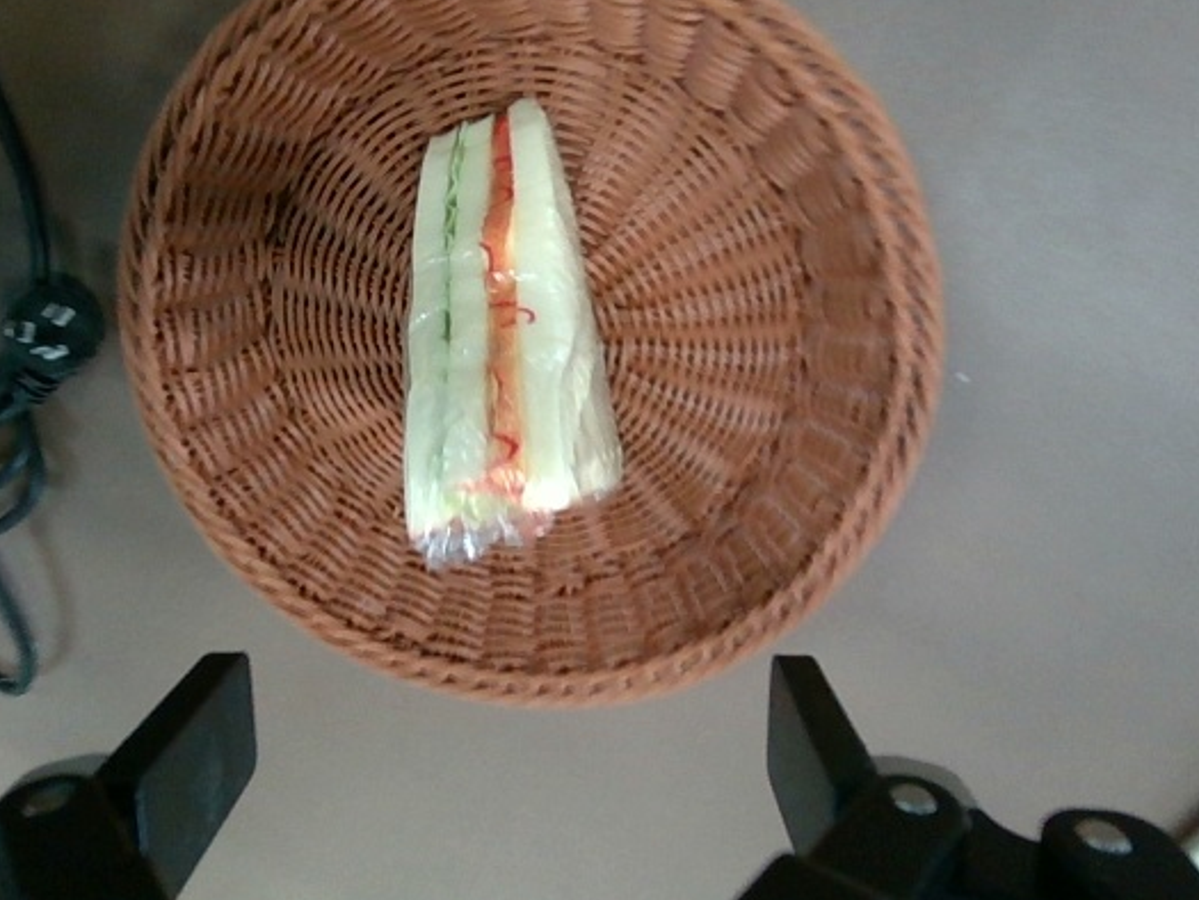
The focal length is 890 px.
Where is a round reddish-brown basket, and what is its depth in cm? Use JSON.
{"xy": [757, 245], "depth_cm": 33.4}
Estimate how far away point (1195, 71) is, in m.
0.31
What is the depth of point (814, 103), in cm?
27.7
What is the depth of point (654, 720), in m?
0.42
